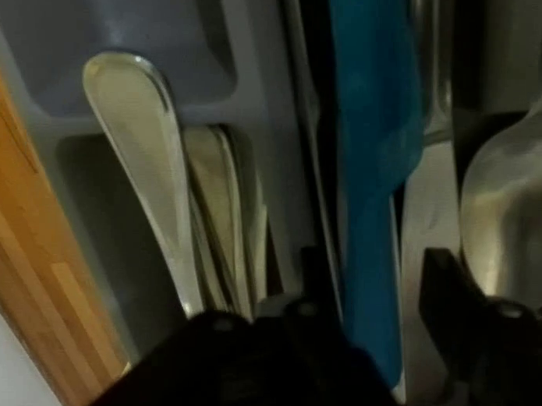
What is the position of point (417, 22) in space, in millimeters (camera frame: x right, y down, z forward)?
(37, -46, 148)

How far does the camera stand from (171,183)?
16.5cm

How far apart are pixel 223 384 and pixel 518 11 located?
0.397 feet

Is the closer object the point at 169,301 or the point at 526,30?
the point at 526,30

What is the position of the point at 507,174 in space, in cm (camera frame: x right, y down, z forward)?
(7.4, -0.9, 17.9)

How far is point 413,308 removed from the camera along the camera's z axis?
205 mm

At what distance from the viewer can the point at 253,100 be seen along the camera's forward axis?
148 mm

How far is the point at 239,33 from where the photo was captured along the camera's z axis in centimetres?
14.0

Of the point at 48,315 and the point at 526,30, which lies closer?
the point at 526,30

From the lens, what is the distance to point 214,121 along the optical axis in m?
0.152

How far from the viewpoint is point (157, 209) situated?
17.1cm

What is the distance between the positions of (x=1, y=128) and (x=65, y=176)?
137.0 cm

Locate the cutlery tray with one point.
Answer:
(264,59)

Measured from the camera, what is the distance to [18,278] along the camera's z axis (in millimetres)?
1665

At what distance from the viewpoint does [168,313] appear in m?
0.209

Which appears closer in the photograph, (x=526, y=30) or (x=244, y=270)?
(x=526, y=30)

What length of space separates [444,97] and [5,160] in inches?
58.09

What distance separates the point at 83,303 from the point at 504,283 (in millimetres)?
1652
